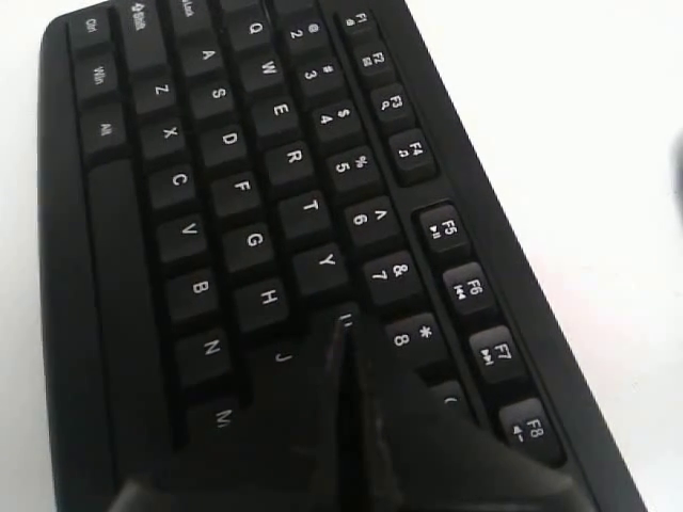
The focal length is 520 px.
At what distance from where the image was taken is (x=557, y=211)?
179 millimetres

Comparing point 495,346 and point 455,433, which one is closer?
point 455,433

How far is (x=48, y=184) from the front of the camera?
17.9 centimetres

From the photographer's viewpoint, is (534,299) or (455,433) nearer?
(455,433)

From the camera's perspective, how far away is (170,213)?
0.543 ft

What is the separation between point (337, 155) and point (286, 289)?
4.6 cm

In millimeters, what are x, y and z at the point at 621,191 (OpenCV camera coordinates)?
(96, -15, 181)

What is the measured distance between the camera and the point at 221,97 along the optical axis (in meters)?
0.180

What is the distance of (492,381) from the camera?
0.136m

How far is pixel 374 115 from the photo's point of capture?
17.3cm

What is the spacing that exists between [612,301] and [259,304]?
110 mm

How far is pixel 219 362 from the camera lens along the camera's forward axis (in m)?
0.145

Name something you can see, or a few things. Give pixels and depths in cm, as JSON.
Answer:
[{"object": "wide black plastic keyboard", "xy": [229, 198], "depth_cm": 16.5}]

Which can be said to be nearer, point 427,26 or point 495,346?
point 495,346

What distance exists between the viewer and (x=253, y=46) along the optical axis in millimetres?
188

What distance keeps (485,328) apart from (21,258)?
0.509 ft

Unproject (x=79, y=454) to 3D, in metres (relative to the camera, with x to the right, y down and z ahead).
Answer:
(-0.070, 0.059, 0.143)

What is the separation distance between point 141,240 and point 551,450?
0.128m
